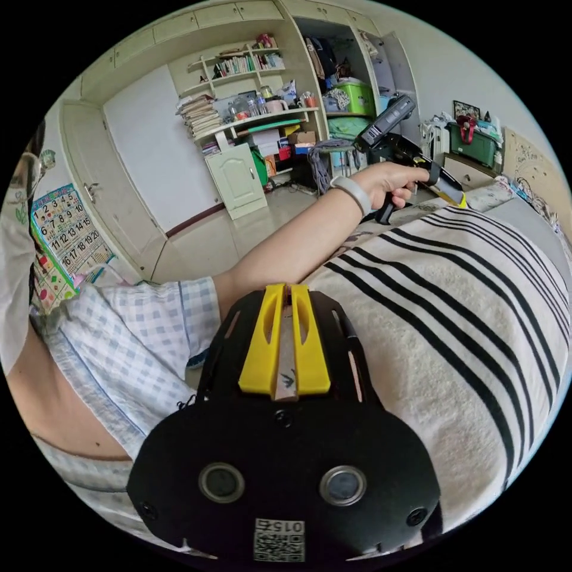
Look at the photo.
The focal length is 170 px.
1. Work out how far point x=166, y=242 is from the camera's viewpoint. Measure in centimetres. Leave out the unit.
172.1
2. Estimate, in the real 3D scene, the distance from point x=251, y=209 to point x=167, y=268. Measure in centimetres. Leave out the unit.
98.4
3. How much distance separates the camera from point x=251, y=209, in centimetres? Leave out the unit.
153.0
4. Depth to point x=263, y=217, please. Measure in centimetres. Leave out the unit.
140.0
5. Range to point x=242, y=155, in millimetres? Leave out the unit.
1146
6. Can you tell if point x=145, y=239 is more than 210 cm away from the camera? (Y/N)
N
